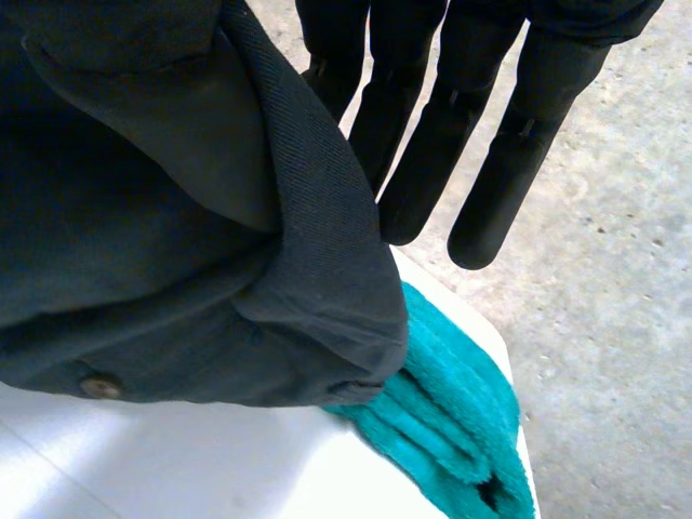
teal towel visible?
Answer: Yep
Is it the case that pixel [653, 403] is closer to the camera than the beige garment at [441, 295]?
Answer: I'd need a view that shows the beige garment, and this one doesn't.
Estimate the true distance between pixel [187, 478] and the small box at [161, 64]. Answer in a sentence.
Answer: No small box in view, so I can't say.
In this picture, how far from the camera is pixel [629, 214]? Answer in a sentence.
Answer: The camera is separated from pixel [629, 214] by 581 mm.
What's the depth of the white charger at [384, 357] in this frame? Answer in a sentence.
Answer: This image doesn't seem to have a white charger in it.
